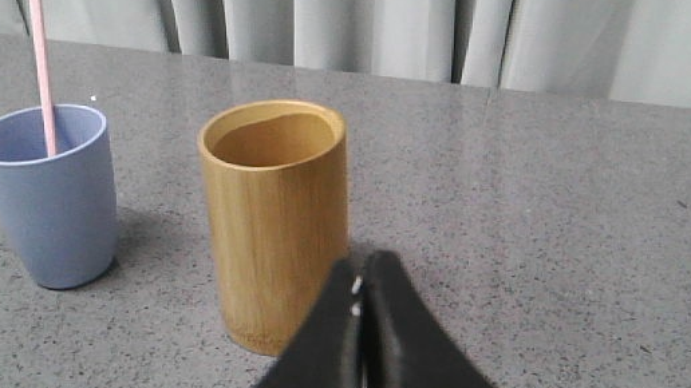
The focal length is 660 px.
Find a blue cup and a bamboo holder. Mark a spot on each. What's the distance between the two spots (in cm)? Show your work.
Blue cup: pixel (47, 196), depth ≈ 39.1 cm
Bamboo holder: pixel (273, 222), depth ≈ 33.9 cm
Offset in the image plane ≈ 14.0 cm
Depth offset = 39.1 − 33.9 = 5.2 cm
Total distance = √(offset in the image plane² + depth offset²) = √(14.0² + 5.2²) = 14.9 cm
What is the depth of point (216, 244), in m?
0.367
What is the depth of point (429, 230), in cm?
49.4
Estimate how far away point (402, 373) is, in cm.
7.6
